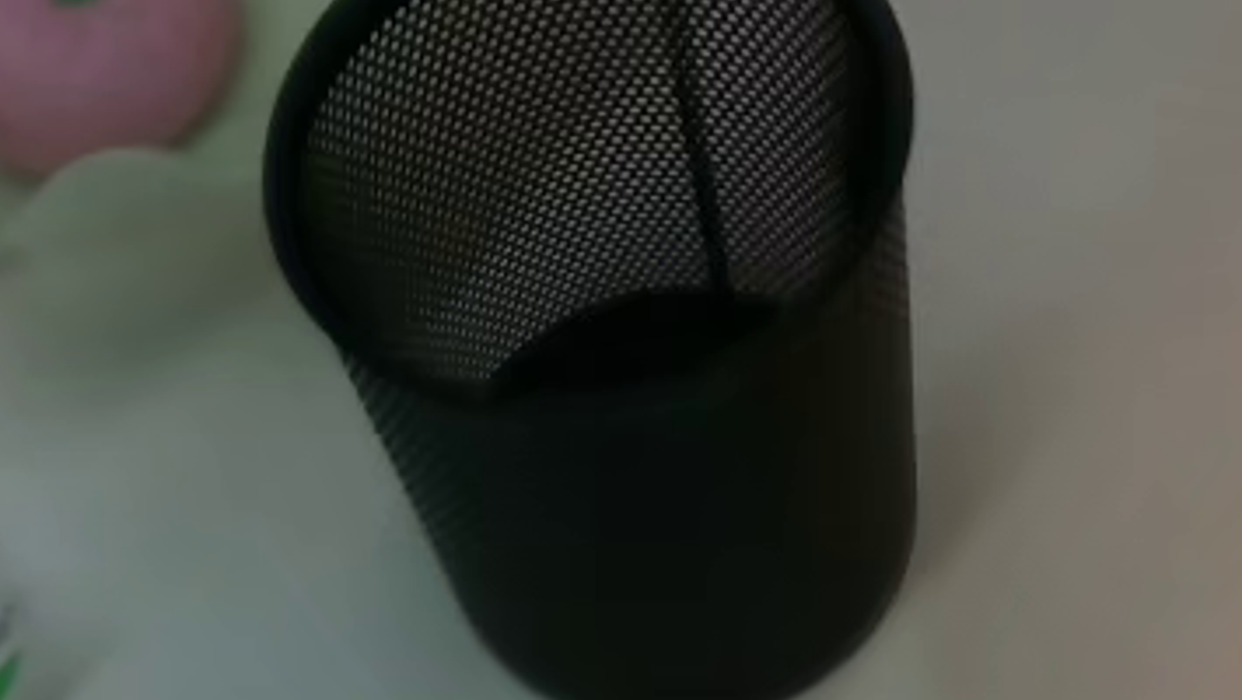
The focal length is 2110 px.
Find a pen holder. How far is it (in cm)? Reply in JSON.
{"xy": [641, 428], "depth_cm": 26.0}
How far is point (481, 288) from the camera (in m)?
0.333
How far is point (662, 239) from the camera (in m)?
0.344
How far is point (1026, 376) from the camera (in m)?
0.359
